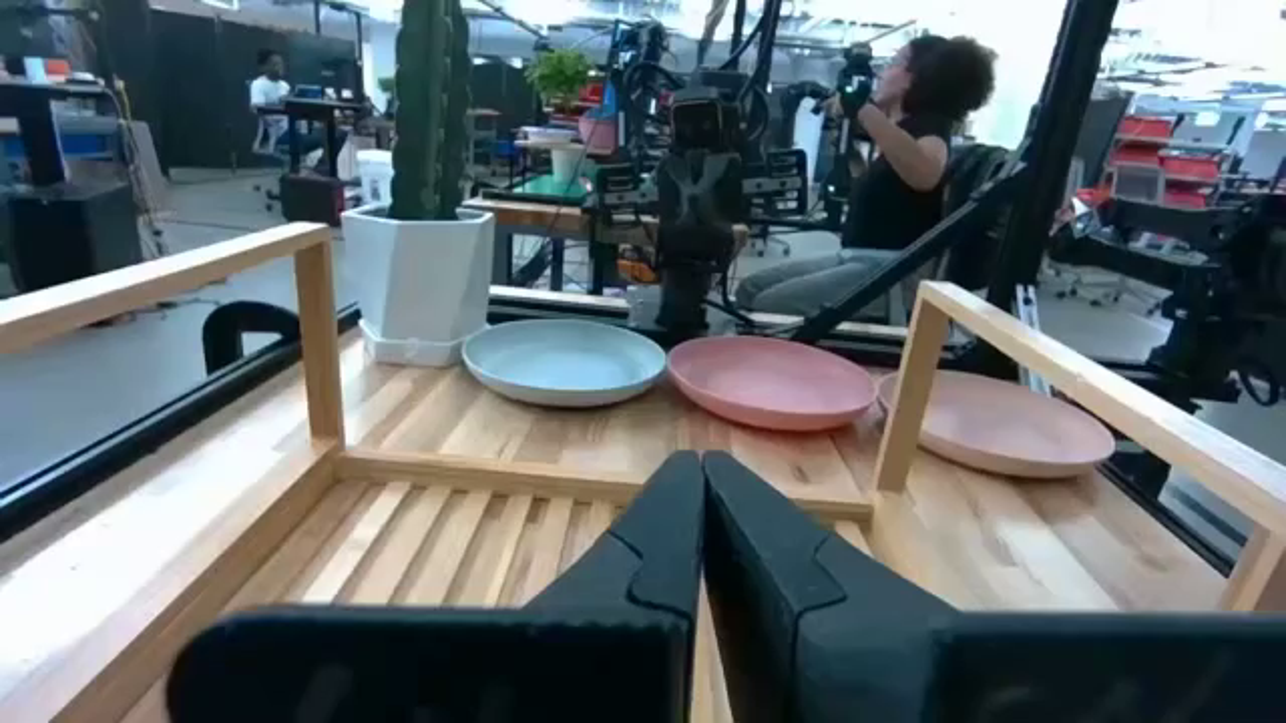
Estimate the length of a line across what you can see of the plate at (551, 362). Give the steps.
Physical span ≈ 19.2 cm
Edge pixels: (465, 363), (664, 363)
Span in pixels = 664 - 465 = 199 px
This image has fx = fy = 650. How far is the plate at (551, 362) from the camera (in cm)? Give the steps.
Distance = focal length · physical span / span in pixels = 650 · 19.2 / 199 = 62.7 cm
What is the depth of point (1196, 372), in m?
0.726
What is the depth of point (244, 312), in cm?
62.1
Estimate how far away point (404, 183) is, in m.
0.611
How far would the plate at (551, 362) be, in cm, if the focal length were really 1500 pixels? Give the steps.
Distance = focal length · physical span / span in pixels = 1500 · 19.2 / 199 = 144.7 cm
